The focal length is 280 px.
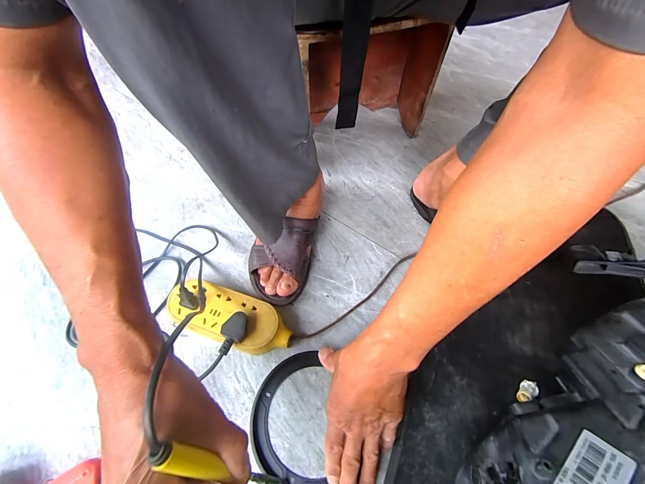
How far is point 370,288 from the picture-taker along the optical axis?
0.459m

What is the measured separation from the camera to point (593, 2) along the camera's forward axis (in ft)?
0.439

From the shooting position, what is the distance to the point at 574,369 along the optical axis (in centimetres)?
25.9

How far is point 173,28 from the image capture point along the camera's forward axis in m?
0.161

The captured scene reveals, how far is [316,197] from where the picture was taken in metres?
0.448

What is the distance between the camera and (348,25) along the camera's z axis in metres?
0.316

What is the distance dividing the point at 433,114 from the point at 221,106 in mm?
648

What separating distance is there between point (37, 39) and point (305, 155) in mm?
260

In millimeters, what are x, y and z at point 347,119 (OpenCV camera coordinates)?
(38, -184, 415)

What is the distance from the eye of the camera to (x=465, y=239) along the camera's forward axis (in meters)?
0.199

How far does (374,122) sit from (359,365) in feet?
1.987

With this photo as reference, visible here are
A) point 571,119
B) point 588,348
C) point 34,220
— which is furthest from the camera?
point 588,348

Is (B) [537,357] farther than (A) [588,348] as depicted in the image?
Yes

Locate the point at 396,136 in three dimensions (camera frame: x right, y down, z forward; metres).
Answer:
(0.177, -0.254, 0.665)

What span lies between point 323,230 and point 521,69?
80.0cm

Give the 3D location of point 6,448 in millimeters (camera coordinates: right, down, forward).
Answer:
(-384, 252, 337)

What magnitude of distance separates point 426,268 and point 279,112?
197 mm

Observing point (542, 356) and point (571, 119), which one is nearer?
point (571, 119)

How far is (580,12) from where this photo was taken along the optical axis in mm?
141

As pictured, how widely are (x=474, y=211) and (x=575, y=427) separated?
20.2 centimetres

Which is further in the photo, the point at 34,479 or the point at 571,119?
the point at 34,479

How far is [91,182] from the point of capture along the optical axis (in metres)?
0.211

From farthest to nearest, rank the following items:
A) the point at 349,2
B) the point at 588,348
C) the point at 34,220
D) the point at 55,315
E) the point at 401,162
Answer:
1. the point at 401,162
2. the point at 55,315
3. the point at 349,2
4. the point at 588,348
5. the point at 34,220
